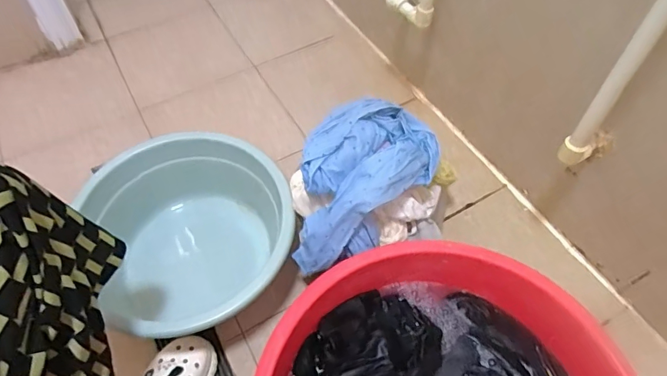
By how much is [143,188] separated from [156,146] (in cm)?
10.1

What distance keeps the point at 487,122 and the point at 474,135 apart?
0.061 m

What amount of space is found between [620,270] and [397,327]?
448mm

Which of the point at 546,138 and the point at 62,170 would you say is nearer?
the point at 546,138

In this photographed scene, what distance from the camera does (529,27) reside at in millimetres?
813

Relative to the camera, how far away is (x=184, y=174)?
0.937 metres

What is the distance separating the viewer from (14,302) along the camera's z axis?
43.4 cm

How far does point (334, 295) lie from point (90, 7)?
4.142ft

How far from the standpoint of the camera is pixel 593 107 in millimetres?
668

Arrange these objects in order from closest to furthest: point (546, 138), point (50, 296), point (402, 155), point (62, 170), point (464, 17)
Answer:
point (50, 296)
point (402, 155)
point (546, 138)
point (464, 17)
point (62, 170)

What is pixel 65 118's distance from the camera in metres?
1.156

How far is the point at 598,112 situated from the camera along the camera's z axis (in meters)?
0.668

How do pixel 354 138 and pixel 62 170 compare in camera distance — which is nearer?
pixel 354 138

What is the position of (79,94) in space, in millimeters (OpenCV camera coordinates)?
(-676, -249, 1198)

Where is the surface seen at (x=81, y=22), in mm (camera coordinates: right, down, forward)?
(-795, -522, 1421)

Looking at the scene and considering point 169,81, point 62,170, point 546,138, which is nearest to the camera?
point 546,138

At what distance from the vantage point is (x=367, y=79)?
1.238 metres

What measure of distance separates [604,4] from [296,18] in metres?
1.019

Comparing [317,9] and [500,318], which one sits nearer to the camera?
[500,318]

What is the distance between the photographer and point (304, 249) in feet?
2.508

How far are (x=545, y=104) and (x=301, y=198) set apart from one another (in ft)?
1.484

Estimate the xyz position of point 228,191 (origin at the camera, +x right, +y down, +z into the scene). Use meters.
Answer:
(-0.222, 0.008, 0.956)

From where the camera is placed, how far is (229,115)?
44.87 inches
